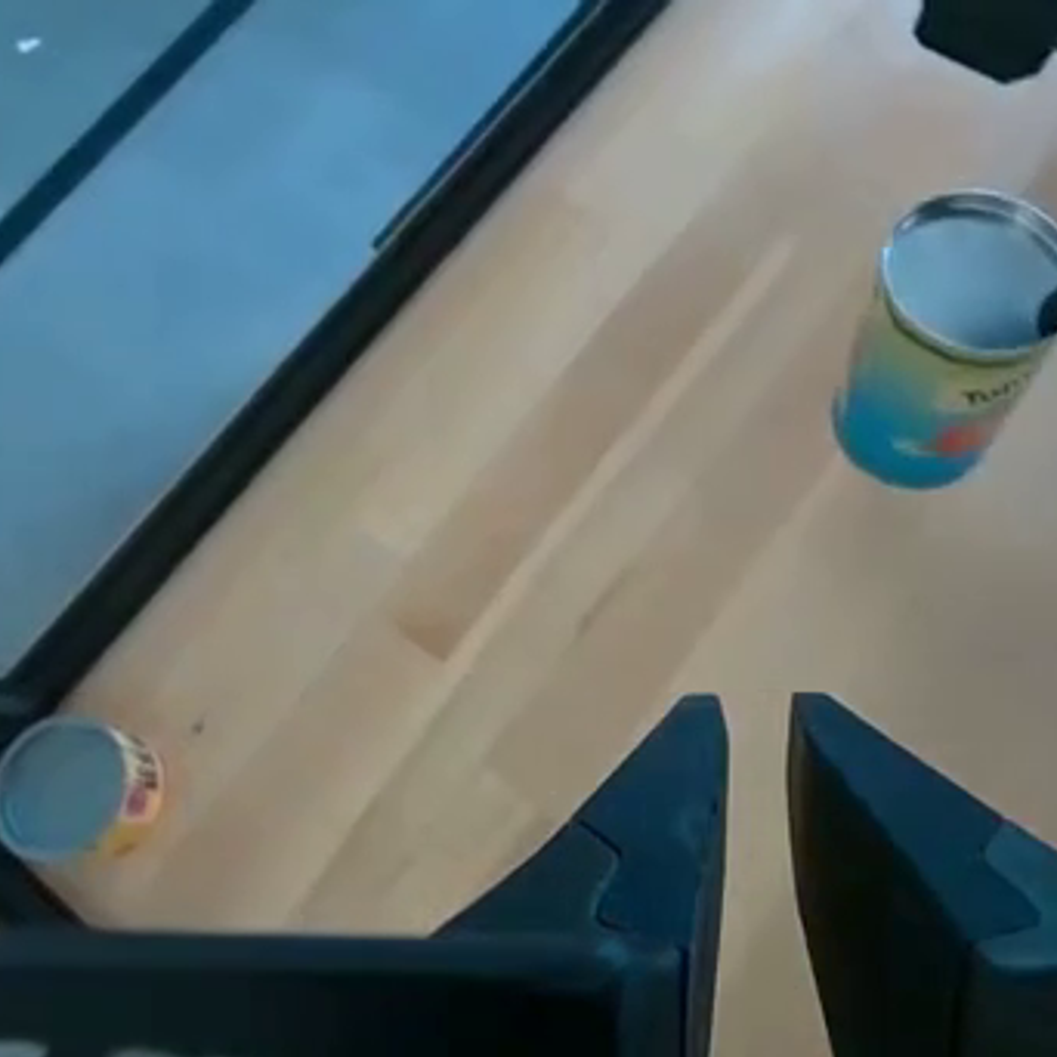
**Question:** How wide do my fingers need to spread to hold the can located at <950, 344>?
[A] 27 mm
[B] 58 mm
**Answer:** B

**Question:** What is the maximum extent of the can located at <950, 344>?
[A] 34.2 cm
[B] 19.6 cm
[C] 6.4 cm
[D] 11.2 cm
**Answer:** D

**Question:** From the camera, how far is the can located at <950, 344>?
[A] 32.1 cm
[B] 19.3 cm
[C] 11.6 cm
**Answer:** A

